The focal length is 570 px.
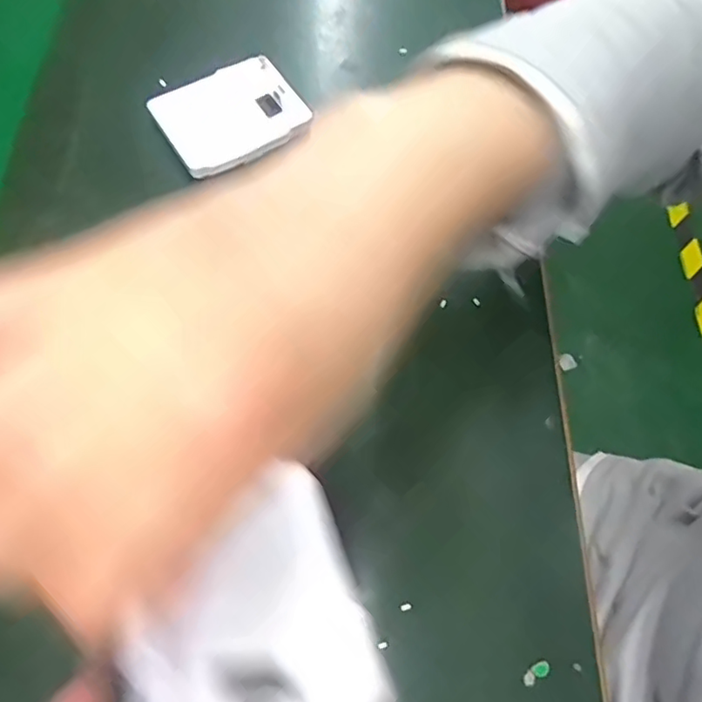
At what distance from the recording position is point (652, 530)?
42.2 cm

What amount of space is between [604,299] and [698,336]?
203 millimetres

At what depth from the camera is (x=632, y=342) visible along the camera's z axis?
1.173m

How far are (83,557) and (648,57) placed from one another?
24.4cm

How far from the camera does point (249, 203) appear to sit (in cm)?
16.9

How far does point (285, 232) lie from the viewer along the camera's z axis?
172 millimetres

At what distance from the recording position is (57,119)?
1.204 ft

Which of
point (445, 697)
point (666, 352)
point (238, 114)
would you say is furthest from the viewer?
point (666, 352)

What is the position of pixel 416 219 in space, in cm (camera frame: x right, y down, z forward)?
(2.1, -4.2, 18.0)

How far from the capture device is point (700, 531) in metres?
0.374

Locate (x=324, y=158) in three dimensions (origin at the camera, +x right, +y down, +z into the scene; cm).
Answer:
(-0.8, -5.8, 17.1)

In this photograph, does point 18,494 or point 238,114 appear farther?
point 238,114

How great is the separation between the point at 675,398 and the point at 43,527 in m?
1.258

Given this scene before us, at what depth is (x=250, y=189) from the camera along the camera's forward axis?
0.169m

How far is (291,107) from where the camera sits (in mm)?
383

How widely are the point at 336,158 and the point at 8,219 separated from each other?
0.865 feet

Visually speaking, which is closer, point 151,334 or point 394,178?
point 151,334

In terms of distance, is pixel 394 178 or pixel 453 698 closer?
pixel 394 178

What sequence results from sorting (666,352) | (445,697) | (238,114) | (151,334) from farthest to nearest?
1. (666,352)
2. (238,114)
3. (445,697)
4. (151,334)

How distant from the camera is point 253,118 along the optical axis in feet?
1.264

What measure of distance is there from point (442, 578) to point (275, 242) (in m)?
0.189

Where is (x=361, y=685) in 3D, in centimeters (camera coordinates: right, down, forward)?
(0.3, 9.8, 16.6)
